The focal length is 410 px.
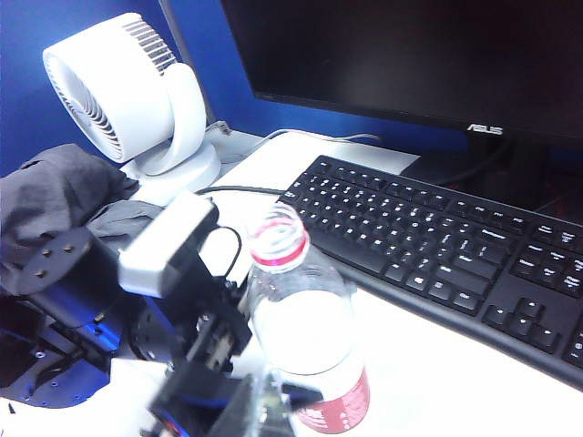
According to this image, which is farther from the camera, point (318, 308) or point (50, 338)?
point (50, 338)

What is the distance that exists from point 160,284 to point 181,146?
48.5 cm

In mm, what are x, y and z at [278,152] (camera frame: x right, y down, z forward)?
(-31, -109, 694)

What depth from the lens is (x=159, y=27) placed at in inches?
31.21

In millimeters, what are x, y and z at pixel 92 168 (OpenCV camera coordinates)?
(-302, -71, 615)

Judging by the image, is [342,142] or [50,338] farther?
[342,142]

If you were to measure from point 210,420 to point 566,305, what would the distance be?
30.0 centimetres

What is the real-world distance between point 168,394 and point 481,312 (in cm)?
27.5

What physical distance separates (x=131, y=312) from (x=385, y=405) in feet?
0.735

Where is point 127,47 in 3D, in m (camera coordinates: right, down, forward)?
(-0.238, -0.239, 0.587)

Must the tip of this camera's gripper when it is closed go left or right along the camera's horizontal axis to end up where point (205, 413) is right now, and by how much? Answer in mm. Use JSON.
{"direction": "left", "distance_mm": 44}

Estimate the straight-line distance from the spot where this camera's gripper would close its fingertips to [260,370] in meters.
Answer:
0.328

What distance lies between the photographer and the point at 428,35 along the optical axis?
34.9 centimetres

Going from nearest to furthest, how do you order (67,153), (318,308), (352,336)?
(318,308), (352,336), (67,153)

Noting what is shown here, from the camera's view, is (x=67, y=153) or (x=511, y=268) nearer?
(x=511, y=268)

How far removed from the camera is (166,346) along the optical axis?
0.281 metres

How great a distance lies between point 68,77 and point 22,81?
4.23 inches

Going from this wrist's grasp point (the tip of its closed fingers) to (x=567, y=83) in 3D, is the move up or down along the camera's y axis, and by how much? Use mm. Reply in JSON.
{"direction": "up", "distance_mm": 136}

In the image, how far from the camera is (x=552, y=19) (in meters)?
0.285

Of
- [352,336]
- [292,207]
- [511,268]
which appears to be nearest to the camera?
[352,336]

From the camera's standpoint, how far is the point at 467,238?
42.2 centimetres

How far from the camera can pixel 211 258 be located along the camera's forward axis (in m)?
0.534

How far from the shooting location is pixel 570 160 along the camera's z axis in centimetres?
48.1

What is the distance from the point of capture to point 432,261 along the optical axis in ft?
1.368

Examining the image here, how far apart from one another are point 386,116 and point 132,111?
0.370 m

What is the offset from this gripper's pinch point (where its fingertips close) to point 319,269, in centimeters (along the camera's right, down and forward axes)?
(2.1, -0.9, 13.1)

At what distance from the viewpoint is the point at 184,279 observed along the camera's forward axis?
257mm
